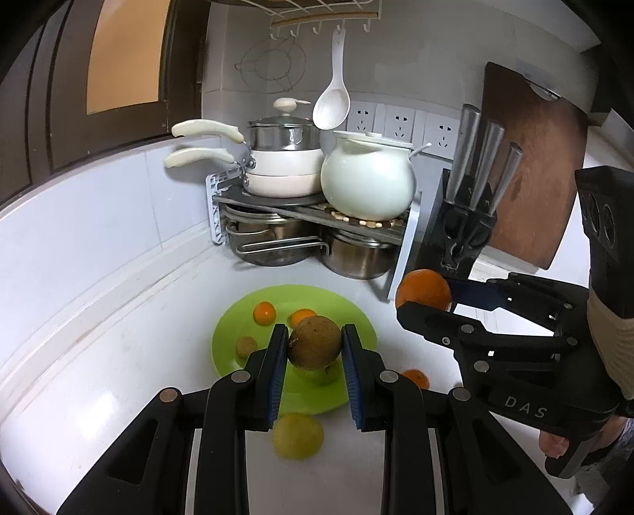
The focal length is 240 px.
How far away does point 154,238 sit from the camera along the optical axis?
39.7cm

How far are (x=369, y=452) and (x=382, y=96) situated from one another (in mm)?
607

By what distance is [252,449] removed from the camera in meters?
0.200

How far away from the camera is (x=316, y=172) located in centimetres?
42.1

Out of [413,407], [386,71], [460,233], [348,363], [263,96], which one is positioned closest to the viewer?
[413,407]

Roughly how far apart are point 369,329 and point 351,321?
0.032 m

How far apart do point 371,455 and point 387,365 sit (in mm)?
133

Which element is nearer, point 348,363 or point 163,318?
point 348,363

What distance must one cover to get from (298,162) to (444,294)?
1.142ft

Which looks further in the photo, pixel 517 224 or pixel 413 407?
pixel 517 224

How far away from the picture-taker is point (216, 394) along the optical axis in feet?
0.222

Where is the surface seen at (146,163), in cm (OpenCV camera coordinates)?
(-29.5, -18.4, 32.4)

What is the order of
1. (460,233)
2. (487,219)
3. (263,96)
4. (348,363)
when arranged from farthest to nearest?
1. (263,96)
2. (460,233)
3. (487,219)
4. (348,363)

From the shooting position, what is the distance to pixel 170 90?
1.119 ft

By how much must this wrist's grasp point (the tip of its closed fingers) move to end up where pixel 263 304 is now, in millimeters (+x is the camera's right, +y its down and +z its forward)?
(-74, 18, 216)

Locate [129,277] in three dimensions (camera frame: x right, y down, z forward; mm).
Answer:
(-337, 16, 350)

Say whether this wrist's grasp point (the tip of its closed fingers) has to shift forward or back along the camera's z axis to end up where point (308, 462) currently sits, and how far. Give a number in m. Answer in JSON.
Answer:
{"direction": "forward", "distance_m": 0.062}

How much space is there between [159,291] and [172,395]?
0.407 metres

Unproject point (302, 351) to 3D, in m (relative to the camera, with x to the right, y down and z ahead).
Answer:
(-0.005, 0.038, 0.108)

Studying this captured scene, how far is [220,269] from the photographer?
468 mm

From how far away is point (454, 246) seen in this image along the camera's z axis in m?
0.325

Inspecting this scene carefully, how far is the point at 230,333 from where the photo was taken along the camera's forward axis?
12.41 inches

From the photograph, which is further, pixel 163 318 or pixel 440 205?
pixel 163 318

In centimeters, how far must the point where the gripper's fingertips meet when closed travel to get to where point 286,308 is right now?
25.4

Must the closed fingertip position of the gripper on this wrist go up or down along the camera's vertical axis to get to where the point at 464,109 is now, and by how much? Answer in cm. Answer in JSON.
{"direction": "up", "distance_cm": 21.2}

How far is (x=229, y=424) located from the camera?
56 millimetres

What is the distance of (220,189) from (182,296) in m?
0.235
